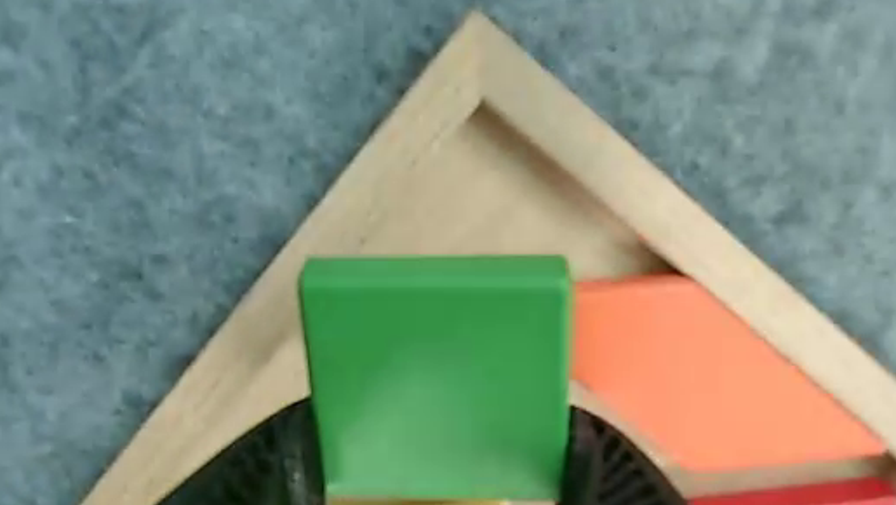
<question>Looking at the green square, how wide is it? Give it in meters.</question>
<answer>0.036</answer>
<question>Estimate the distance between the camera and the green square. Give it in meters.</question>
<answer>0.106</answer>
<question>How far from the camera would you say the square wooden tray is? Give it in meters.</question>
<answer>0.125</answer>
